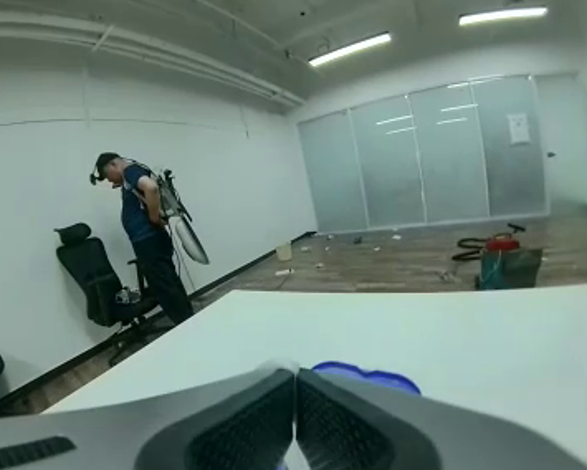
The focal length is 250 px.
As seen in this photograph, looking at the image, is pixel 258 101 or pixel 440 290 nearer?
pixel 440 290

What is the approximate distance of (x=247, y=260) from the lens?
11.738 ft

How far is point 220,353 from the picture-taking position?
1.204ft

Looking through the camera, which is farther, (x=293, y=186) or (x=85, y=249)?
(x=293, y=186)

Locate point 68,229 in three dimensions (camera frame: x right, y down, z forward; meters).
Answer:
(-1.732, -0.069, 1.554)

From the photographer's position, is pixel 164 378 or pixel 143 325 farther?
pixel 143 325

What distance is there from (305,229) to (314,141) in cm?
174.5

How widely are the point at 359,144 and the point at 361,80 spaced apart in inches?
46.70

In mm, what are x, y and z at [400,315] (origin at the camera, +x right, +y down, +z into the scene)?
(172, 127, 368)

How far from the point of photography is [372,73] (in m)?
3.945

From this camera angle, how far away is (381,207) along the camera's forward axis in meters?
4.430

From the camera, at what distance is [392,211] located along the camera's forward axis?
4335 mm

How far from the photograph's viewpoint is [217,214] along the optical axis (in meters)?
3.220

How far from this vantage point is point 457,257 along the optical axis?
232.8 cm

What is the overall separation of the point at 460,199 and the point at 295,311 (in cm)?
434.3

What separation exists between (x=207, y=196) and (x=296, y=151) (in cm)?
250.2

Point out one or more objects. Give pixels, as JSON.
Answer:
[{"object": "blue lid", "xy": [359, 376]}]

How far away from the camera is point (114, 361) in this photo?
158.2 centimetres
